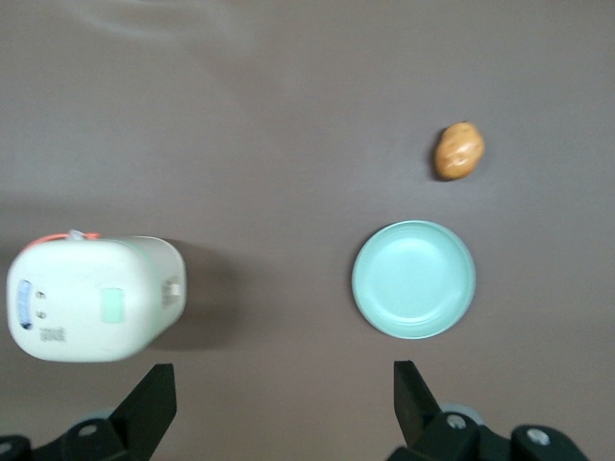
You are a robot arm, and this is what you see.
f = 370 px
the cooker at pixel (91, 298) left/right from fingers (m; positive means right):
-0.27
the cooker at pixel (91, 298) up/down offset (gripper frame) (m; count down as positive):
0.07
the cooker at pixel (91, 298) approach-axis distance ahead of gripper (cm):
30
